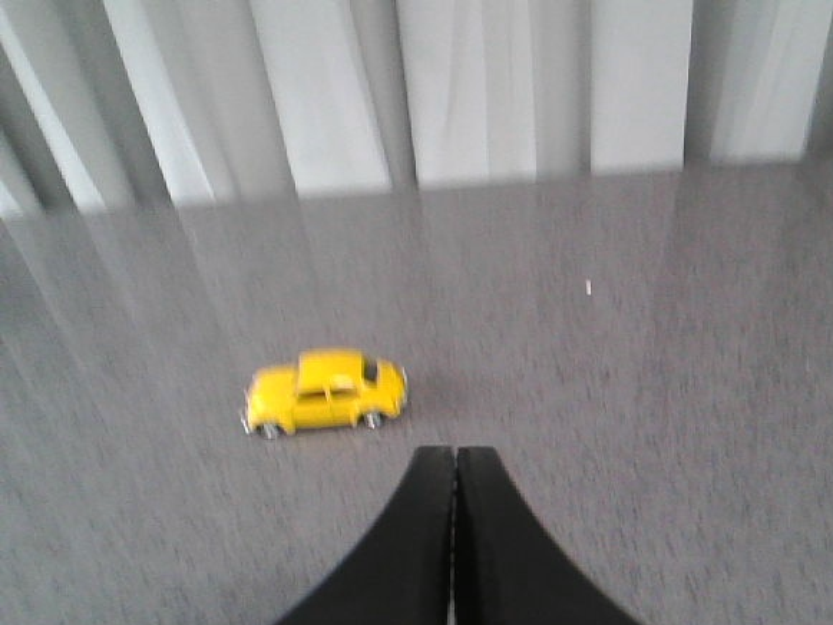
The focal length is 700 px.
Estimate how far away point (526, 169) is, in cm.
73.8
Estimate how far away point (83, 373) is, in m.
0.543
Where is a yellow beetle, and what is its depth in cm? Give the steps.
Location: (336, 386)
Endpoints: (246, 399), (406, 382)
Apparent size = sqrt((406 - 246)^2 + (399 - 382)^2) = 161 px
Actual size ≈ 10.8 cm
Depth = focal length * actual size / apparent size = 700 * 10.8 / 161 = 47.0 cm
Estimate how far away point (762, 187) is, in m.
0.689
